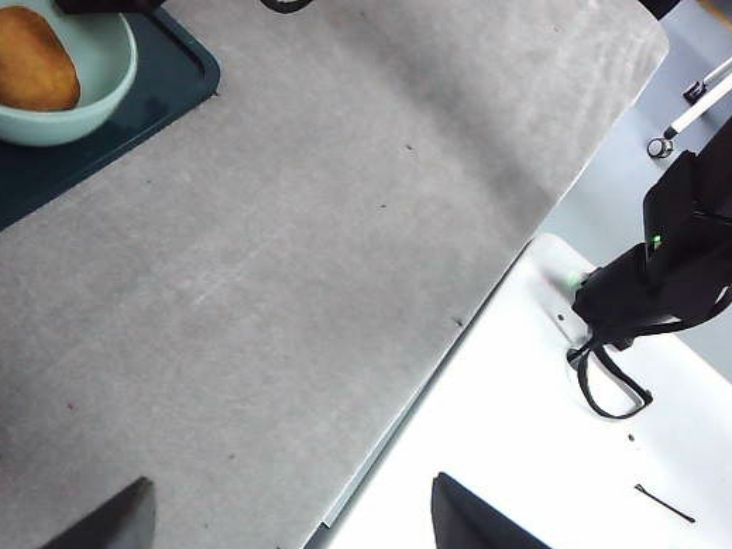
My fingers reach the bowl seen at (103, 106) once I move 11.0 cm to the left, 6.7 cm up and 28.5 cm forward.
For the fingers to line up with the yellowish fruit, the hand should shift 15.7 cm to the left.
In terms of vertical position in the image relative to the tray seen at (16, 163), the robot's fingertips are further down.
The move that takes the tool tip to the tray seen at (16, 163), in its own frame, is 17.1 cm to the left, 3.5 cm up and 30.0 cm forward.
